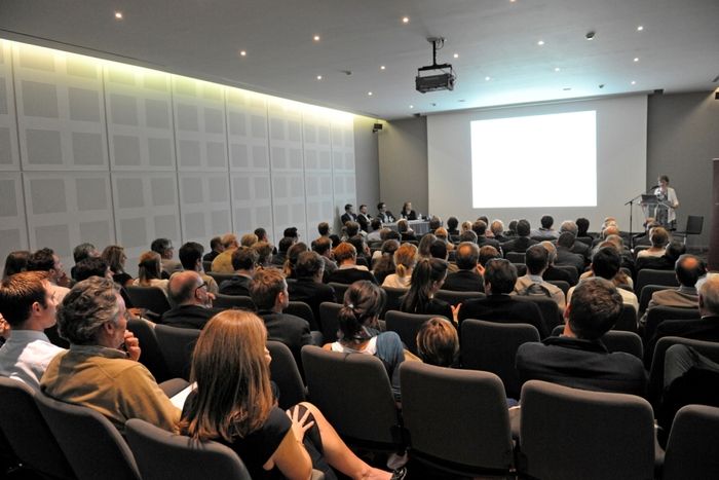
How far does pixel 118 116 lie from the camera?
8.45 meters

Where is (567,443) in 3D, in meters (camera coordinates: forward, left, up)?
(1.86, -0.80, -0.78)

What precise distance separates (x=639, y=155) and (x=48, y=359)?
14.3m

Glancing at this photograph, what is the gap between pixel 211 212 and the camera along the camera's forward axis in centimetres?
1040

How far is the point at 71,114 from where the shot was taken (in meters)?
7.69

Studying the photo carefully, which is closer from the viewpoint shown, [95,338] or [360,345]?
[95,338]

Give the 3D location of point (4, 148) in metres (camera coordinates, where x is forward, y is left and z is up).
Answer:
(6.79, 5.00, 1.29)

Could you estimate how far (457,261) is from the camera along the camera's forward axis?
4.48 metres

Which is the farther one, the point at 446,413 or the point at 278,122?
the point at 278,122

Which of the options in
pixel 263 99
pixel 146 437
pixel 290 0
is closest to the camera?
pixel 146 437

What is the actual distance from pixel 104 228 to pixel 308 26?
189 inches

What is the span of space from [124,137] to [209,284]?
5624 millimetres

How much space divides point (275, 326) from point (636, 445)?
6.14 feet

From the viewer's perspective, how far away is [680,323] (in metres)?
2.69

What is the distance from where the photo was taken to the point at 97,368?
183cm

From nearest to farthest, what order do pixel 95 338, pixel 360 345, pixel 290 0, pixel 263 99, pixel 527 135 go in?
pixel 95 338 → pixel 360 345 → pixel 290 0 → pixel 263 99 → pixel 527 135

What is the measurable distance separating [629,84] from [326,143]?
26.3 feet

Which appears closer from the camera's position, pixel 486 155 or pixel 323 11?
pixel 323 11

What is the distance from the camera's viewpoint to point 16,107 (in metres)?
6.96

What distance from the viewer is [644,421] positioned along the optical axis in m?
1.73

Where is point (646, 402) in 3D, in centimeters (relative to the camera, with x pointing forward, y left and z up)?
(171, -102, -58)

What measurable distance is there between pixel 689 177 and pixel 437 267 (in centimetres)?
1247

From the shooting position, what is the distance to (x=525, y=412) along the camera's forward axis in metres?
1.91
